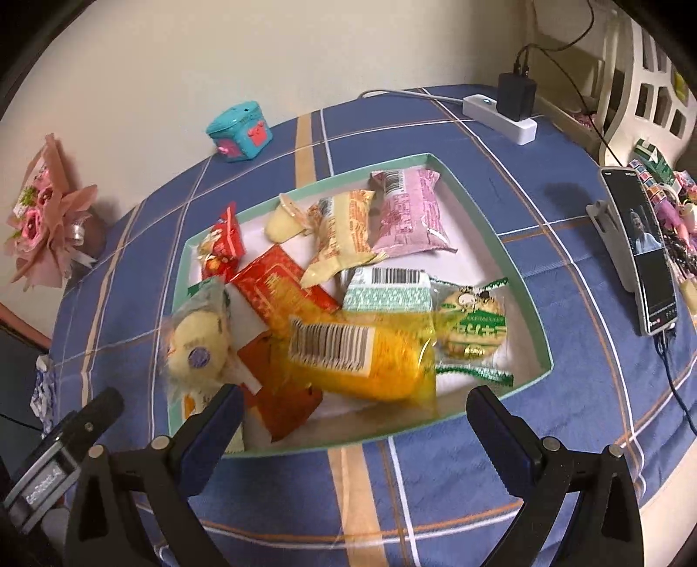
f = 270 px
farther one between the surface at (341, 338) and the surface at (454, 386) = the surface at (454, 386)
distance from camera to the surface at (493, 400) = 9 centimeters
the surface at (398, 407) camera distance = 17 centimeters
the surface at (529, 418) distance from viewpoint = 15 centimeters
